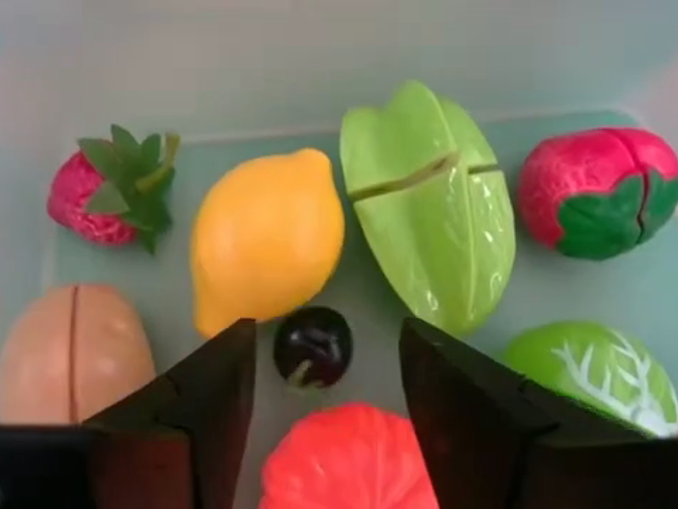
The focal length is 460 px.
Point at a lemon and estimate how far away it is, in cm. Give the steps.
Pixel: (264, 241)
Endpoints: (191, 259), (344, 218)
Size in pixels = √((344 − 191)² + (259 − 218)²) = 158 px
True size ≈ 4.5 cm
Depth = focal length × true size ÷ size in pixels = 460 × 4.5 ÷ 158 = 13.1 cm
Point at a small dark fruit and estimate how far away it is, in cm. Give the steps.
Pixel: (314, 347)
Endpoints: (273, 347), (352, 347)
Size in pixels = 352 − 273 = 79 px
True size ≈ 2.5 cm
Depth = focal length × true size ÷ size in pixels = 460 × 2.5 ÷ 79 = 14.6 cm
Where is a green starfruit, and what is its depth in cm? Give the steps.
Pixel: (427, 198)
Endpoints: (384, 105), (489, 314)
Size in pixels = √((489 − 384)² + (314 − 105)²) = 234 px
True size ≈ 7.0 cm
Depth = focal length × true size ÷ size in pixels = 460 × 7.0 ÷ 234 = 13.8 cm
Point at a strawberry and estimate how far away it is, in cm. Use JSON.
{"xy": [109, 191], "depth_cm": 13.2}
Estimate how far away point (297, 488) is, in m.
0.112
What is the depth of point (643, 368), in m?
0.116
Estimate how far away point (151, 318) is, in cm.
15.2
